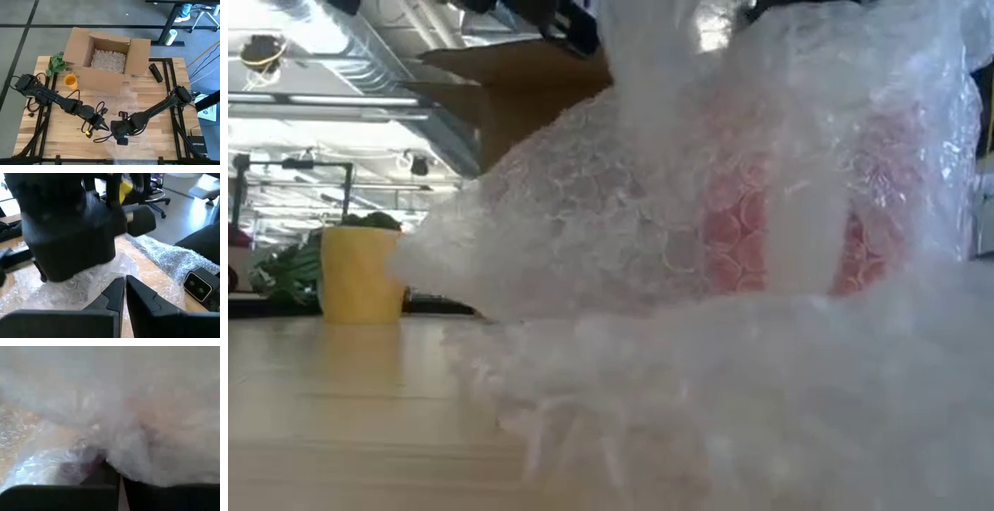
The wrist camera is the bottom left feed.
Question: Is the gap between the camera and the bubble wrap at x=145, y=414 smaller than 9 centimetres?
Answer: no

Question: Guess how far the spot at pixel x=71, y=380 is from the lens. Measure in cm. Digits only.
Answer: 17.2

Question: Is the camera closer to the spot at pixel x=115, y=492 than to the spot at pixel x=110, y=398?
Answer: yes

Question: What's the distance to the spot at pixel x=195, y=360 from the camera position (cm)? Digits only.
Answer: 16.3

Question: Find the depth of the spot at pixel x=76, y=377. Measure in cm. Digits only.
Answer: 17.1

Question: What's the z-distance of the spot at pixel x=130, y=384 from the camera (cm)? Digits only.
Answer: 16.4

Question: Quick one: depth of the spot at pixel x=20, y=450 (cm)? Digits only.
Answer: 18.3

